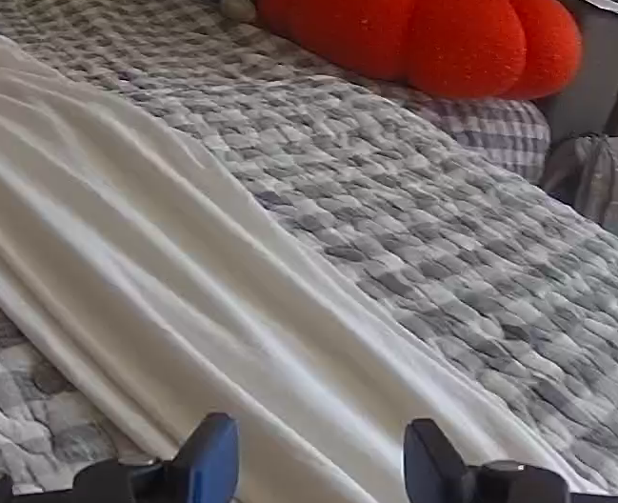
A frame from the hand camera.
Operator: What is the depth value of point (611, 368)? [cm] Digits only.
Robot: 30.9
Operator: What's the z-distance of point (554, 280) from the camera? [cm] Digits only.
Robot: 37.8
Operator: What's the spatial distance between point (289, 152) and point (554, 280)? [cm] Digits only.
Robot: 19.1
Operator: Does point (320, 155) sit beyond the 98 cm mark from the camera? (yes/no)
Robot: no
